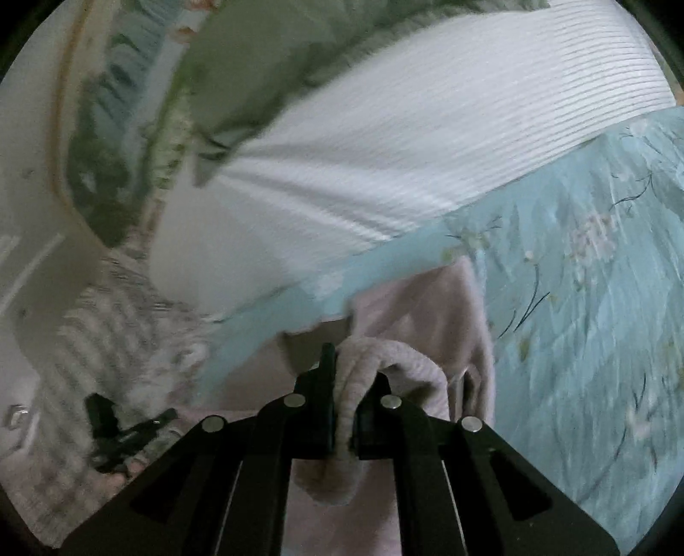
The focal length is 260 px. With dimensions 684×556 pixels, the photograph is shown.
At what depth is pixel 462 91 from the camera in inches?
8.82

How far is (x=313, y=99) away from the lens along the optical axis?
273mm

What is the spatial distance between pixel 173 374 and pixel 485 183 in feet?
2.77

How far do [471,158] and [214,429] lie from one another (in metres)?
0.36

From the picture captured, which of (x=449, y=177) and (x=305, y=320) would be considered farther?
(x=305, y=320)

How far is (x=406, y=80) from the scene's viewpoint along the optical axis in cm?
23.2

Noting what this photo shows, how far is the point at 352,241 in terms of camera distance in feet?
1.36

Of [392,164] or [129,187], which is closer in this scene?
[392,164]

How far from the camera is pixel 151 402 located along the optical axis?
0.56 m

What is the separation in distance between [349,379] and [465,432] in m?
0.04

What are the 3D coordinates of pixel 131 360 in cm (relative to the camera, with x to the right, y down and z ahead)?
(-66.3, 24.8, 60.5)

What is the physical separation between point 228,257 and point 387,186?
1.172ft

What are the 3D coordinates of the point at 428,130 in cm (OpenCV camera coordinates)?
(10.5, -18.5, 27.0)

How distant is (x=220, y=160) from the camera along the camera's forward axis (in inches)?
13.95

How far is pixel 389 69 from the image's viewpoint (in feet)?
0.75

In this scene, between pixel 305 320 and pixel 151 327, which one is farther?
pixel 151 327

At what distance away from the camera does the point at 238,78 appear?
27.2 cm

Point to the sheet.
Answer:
(577, 300)
